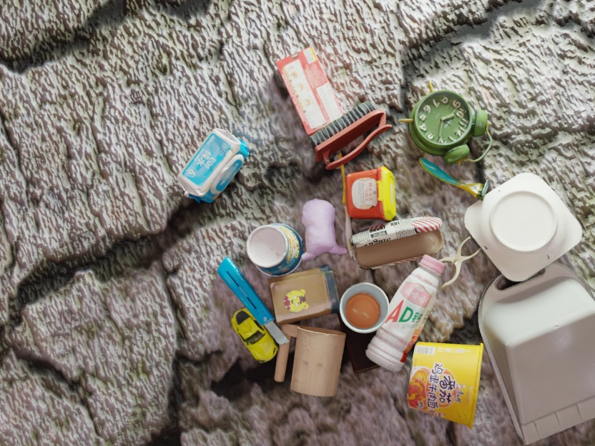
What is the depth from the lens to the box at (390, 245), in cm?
112.9
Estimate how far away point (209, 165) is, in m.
1.131
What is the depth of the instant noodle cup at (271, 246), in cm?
112.9
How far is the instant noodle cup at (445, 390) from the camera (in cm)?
107.7
